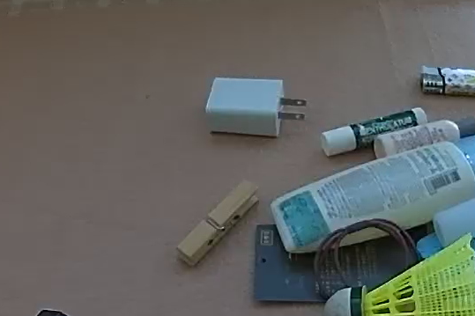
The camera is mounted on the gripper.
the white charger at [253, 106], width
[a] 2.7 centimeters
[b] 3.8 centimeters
[b] 3.8 centimeters
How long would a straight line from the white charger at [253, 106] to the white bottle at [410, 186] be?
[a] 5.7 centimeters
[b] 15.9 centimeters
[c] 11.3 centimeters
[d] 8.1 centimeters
[c] 11.3 centimeters
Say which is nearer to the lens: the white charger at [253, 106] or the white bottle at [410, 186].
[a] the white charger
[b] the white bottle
[b] the white bottle
